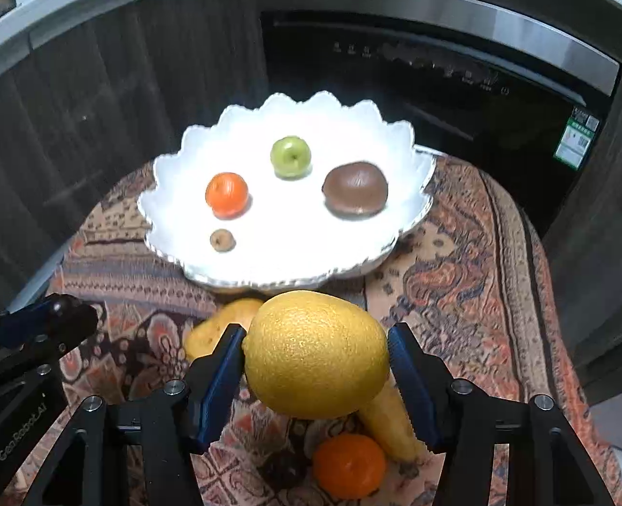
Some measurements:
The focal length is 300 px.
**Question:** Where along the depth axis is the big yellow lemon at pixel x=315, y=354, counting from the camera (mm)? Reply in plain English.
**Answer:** The big yellow lemon at pixel x=315, y=354 sits about 96mm away.

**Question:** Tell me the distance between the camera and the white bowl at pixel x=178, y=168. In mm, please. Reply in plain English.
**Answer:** I'd estimate 303mm.

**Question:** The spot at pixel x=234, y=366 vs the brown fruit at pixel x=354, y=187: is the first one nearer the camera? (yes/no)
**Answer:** Yes

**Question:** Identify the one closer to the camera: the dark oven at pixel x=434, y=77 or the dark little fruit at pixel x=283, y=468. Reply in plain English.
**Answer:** The dark little fruit is closer.

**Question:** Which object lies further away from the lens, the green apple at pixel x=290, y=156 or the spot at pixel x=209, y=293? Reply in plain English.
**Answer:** The green apple at pixel x=290, y=156 is farther.

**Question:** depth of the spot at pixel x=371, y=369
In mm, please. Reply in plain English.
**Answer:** It's about 99mm away.

